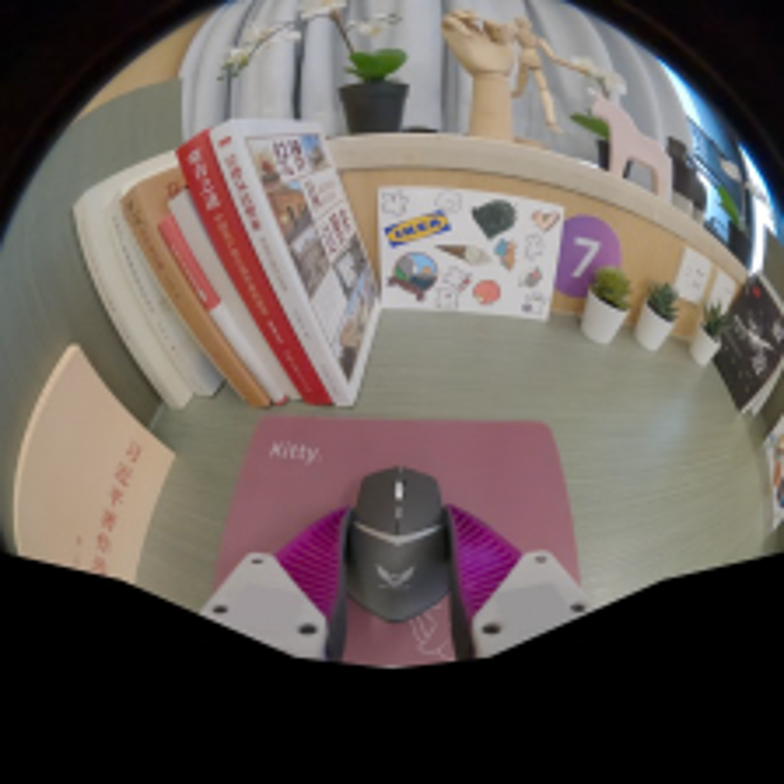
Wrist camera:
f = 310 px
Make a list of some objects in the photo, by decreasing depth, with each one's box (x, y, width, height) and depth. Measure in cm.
book: [378, 186, 186, 136]; 31.7 cm
small potted succulent: [581, 266, 49, 77]; 29.4 cm
purple round sticker: [556, 217, 67, 81]; 28.7 cm
book: [108, 196, 116, 200]; 26.6 cm
pink mouse pad: [217, 416, 364, 252]; 23.0 cm
book: [210, 119, 172, 287]; 16.5 cm
book: [158, 214, 129, 192]; 14.2 cm
book: [168, 189, 133, 210]; 13.8 cm
book: [175, 130, 157, 276]; 12.5 cm

